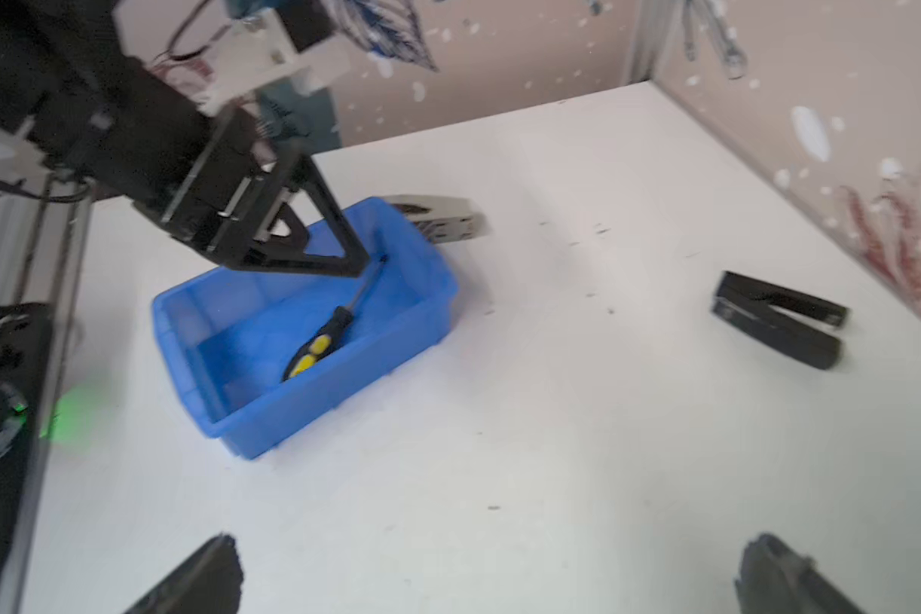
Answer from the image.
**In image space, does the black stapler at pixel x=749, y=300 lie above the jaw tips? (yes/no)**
yes

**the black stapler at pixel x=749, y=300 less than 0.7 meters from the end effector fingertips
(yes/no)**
yes

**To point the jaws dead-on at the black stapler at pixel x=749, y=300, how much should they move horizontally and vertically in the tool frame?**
right: 0.224 meters / down: 0.130 meters

